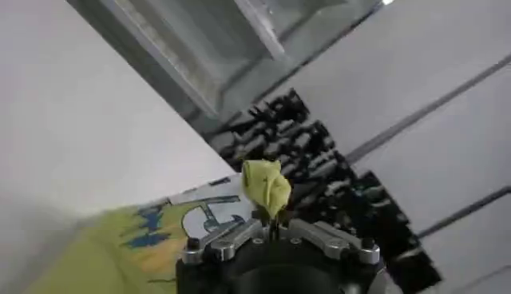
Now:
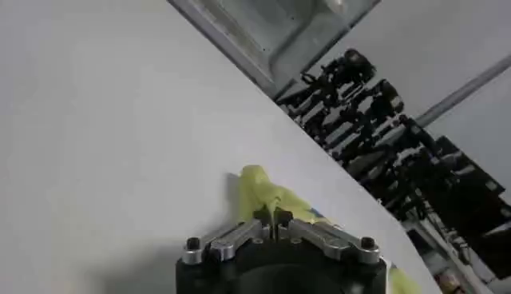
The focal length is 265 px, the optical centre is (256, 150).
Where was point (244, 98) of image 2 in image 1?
[176, 143]
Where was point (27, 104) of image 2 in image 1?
out of view
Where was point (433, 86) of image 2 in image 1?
[363, 127]
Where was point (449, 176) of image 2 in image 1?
[368, 208]
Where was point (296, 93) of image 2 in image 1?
[242, 123]
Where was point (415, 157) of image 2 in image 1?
[347, 188]
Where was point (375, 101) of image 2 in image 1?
[312, 137]
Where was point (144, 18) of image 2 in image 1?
[85, 74]
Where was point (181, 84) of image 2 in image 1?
[112, 139]
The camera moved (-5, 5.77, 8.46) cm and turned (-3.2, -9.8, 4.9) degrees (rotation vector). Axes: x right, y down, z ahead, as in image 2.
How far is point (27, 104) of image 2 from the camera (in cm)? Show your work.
Match in image 1: out of view, so can't triangulate
Depth by eye ≈ 15.5 cm
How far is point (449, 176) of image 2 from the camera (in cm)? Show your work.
Match in image 1: (368, 208)
Lens distortion: small
Corrected for the turn = (368, 208) rotated by (3.2, 9.8, -4.9) degrees = (429, 185)
Parallax in x = 429 − 449 = -20 px
Pixels from centre = 429 − 256 = 173 px
Depth = (focal length × move right − pixels from centre × move ahead) / parallax = (265 × (-5) − 173 × 8.46) / (-20) = (-1325 − 1463.58) / (-20) = -2788.58 / (-20) = 139.4 cm
